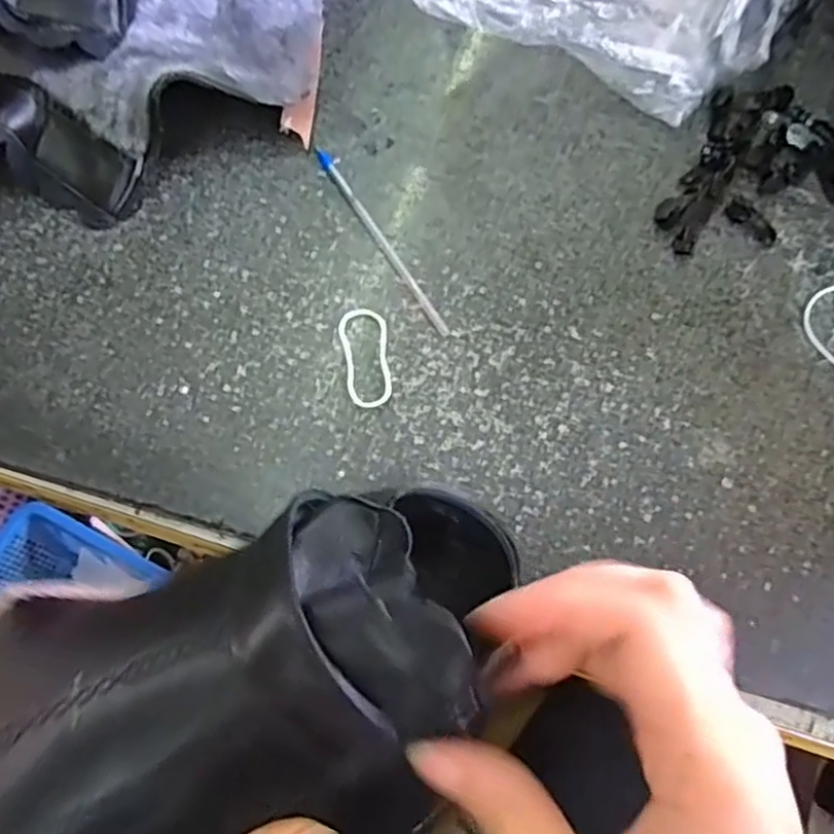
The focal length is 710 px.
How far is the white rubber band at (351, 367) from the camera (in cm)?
32.8
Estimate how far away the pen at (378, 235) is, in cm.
34.6
